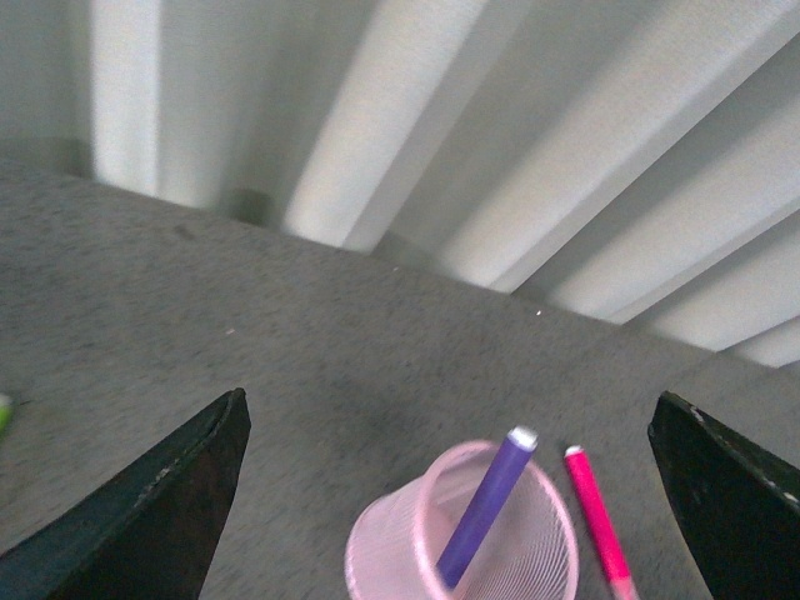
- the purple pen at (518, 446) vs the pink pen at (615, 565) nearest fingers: The purple pen.
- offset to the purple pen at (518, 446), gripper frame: Right: 48 mm; down: 107 mm; forward: 95 mm.
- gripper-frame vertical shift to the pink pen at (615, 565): Down: 274 mm.
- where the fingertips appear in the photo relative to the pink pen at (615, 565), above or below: Above.
